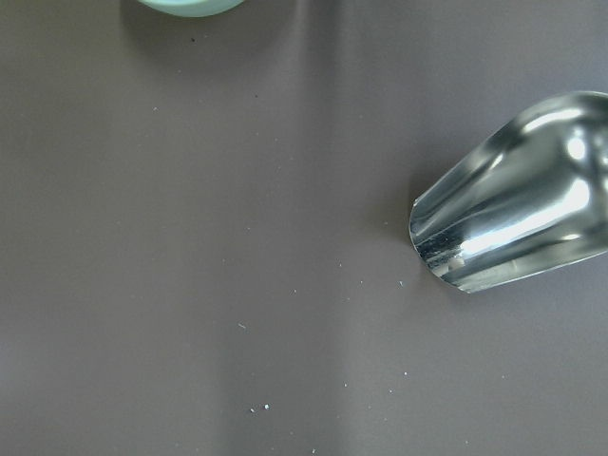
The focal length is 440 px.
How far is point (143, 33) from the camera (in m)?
0.332
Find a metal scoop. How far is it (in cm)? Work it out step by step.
Location: (513, 223)
Opposite edges: (498, 130), (540, 271)
Size in the image = √((540 - 498)² + (271 - 130)²) = 147 px
Real size ≈ 9.4 cm
Distance = focal length × real size / size in the image = 440 × 9.4 / 147 = 28.1 cm
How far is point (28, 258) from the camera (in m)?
0.341
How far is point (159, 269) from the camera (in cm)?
33.0
